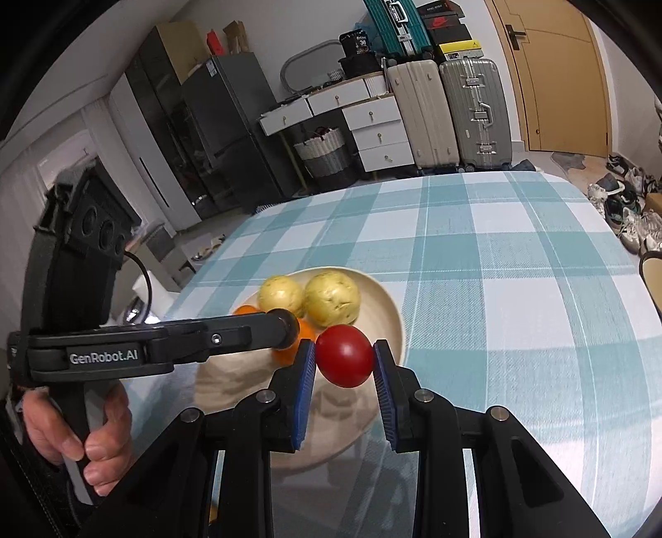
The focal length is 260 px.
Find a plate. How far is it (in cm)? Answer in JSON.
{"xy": [341, 413], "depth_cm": 16.5}
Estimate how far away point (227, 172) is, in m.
1.98
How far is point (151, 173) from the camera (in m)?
2.27
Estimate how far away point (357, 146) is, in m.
1.54
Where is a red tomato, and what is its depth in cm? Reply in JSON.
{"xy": [343, 351], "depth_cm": 11.2}
